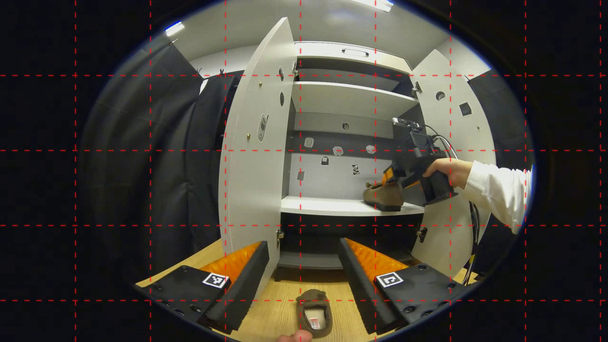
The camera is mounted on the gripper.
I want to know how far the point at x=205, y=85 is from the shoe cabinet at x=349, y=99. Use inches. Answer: 48.8
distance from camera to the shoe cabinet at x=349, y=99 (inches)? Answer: 21.8
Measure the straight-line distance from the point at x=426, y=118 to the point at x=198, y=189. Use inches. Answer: 52.8
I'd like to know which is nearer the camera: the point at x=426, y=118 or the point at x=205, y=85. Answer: point at x=426, y=118
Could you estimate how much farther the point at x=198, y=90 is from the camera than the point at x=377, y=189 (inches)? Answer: 17.7
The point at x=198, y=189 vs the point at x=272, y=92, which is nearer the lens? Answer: point at x=272, y=92
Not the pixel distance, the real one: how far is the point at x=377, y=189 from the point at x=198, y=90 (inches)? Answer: 58.4
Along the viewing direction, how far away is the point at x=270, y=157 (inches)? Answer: 12.2
